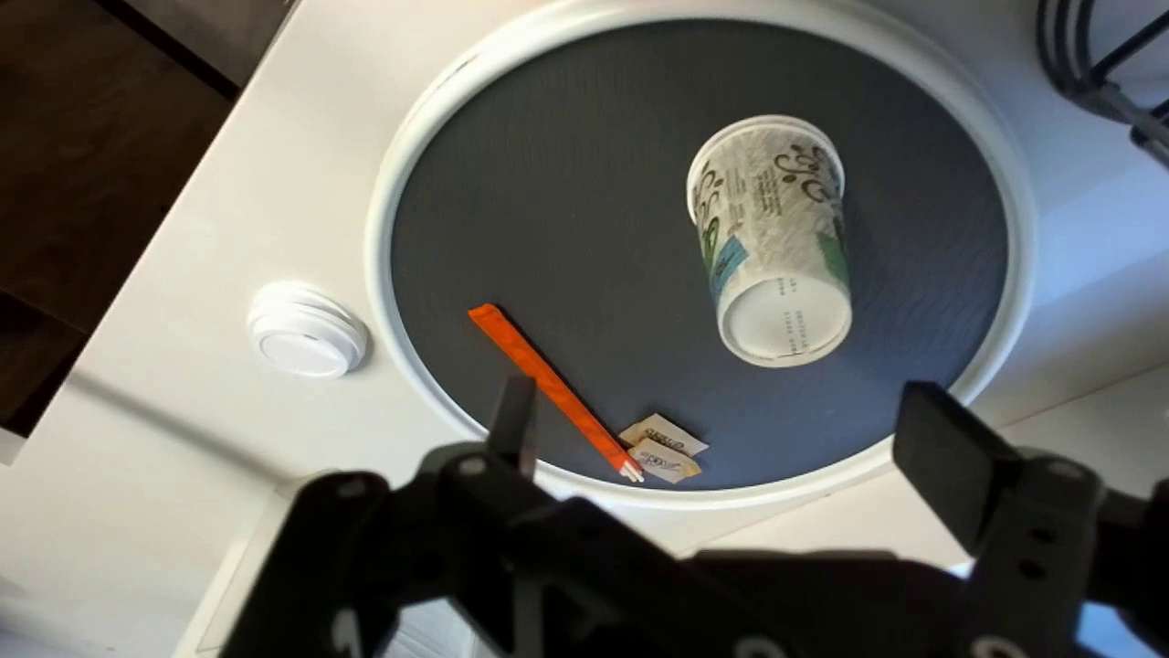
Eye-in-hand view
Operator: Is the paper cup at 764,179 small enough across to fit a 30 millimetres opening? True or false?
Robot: False
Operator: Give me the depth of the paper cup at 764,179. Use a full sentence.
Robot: The paper cup at 764,179 has a depth from the camera of 34.3 centimetres.
